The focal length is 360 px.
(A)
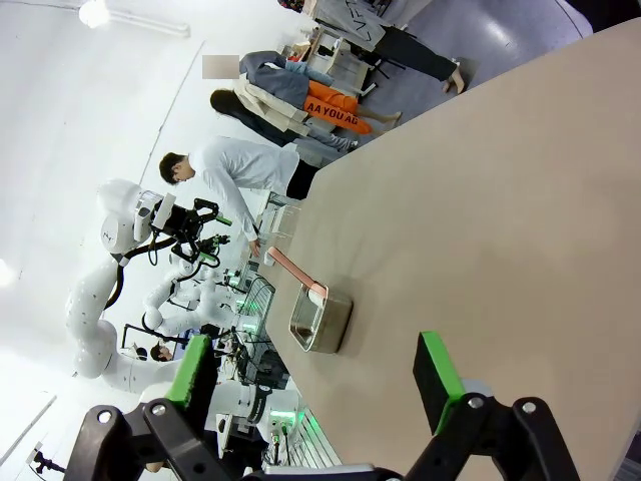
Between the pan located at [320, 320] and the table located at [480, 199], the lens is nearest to the table.
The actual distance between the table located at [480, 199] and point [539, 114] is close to 13 centimeters.
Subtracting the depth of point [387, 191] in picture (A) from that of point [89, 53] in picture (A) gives 268 centimeters.
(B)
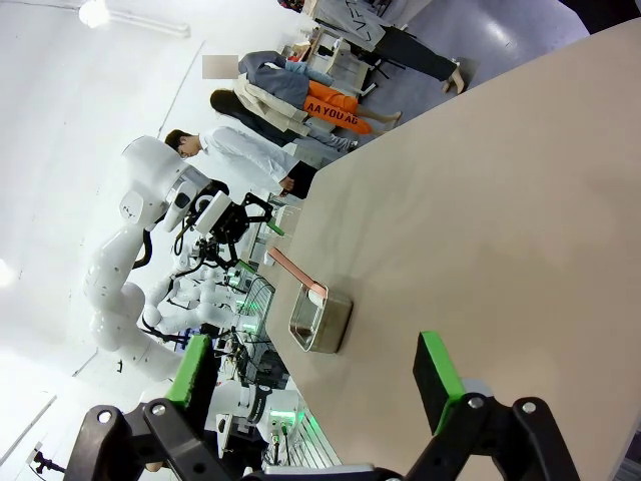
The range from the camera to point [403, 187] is 61 centimeters.
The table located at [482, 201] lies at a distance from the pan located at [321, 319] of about 33 centimeters.
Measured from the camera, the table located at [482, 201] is 40 centimeters away.
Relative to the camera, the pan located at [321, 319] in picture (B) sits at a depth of 61 centimeters.
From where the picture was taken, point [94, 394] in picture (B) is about 346 centimeters away.
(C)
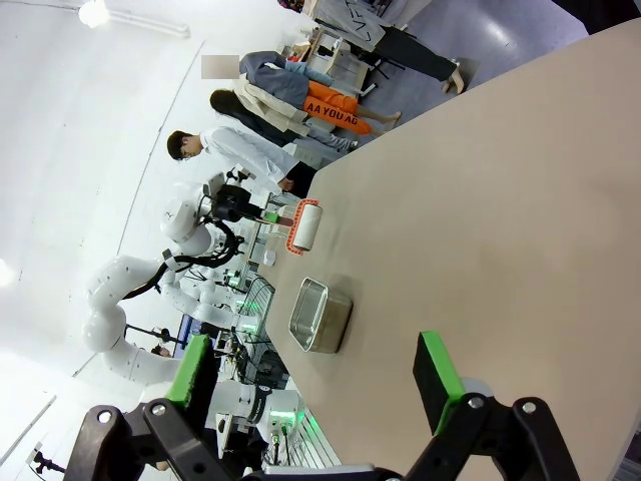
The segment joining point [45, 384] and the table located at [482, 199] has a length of 464 centimeters.
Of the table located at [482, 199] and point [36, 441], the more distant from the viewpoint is point [36, 441].
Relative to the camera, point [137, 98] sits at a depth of 367 centimeters.
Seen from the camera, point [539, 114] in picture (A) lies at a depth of 34 centimeters.
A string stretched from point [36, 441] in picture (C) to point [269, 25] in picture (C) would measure 512 centimeters.
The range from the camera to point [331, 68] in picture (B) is 368 centimeters.
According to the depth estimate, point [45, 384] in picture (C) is 311 centimeters from the camera.
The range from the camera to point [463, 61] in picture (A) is 212 centimeters.
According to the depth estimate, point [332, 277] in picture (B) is 79 centimeters from the camera.
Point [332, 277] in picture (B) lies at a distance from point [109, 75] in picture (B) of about 430 centimeters.
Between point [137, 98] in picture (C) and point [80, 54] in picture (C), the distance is 107 centimeters.
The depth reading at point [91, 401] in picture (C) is 331 centimeters.
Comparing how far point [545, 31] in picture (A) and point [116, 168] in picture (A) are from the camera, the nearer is point [545, 31] in picture (A).
